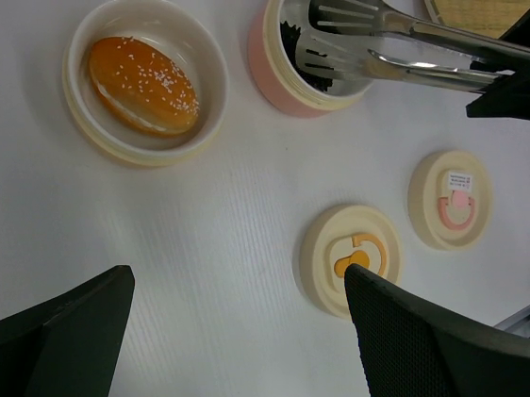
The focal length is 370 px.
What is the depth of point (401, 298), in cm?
10.3
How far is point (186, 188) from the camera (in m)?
0.312
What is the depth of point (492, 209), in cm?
46.6
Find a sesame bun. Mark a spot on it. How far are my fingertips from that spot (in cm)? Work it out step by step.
Where the fingertips would meet: pixel (235, 274), depth ≈ 14.9 cm
Sesame bun: pixel (147, 91), depth ≈ 24.2 cm
Forward = object depth - fingertip depth = 24.2 - 14.9 = 9.3 cm
Right of the fingertips ≈ -5.7 cm
Down from the fingertips ≈ -10.8 cm
Total distance = √(forward² + right² + down²) = √(9.3² + (-5.7)² + (-10.8)²) = 15.3 cm
